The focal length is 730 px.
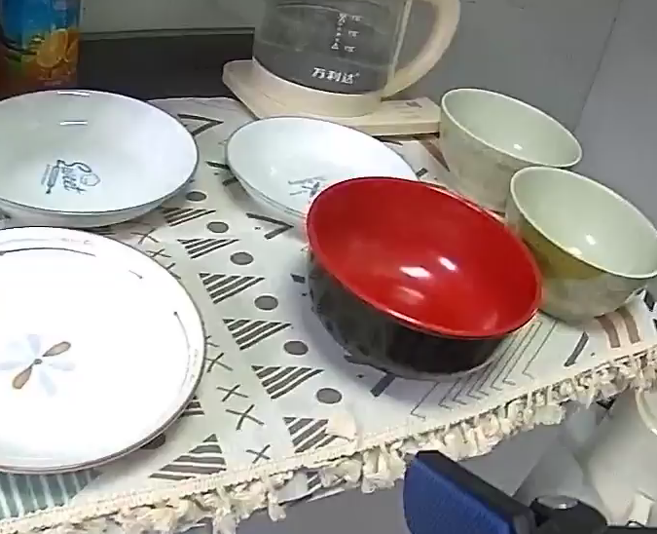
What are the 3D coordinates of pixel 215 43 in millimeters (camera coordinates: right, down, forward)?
(-121, -254, 787)

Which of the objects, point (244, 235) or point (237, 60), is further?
point (237, 60)

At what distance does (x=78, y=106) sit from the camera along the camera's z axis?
61.3 cm

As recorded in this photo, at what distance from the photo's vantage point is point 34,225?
1.659 ft

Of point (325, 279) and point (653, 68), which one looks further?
point (653, 68)

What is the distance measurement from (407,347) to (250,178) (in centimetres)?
24.6

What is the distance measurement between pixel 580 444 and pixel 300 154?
77.6 centimetres

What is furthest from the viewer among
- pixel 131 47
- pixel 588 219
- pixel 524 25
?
pixel 524 25

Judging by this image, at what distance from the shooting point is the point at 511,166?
64.2cm

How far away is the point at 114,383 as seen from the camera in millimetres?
408

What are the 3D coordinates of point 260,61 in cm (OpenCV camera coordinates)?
(-6.5, -20.9, 71.6)

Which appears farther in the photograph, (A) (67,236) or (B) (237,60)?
(B) (237,60)

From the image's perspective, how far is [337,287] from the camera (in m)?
0.427

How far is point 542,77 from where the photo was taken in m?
1.188

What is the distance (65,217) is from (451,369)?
0.936ft

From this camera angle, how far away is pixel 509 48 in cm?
109.8

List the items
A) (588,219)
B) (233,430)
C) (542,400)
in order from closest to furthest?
(233,430) → (542,400) → (588,219)

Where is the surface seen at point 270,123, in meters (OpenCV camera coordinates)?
(-0.052, -0.133, 0.663)

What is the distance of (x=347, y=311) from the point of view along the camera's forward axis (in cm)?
43.1

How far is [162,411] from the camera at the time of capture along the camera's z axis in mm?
386

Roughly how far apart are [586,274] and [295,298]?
22.3cm

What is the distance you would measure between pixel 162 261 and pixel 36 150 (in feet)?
0.563

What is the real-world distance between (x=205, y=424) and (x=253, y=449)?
0.031m
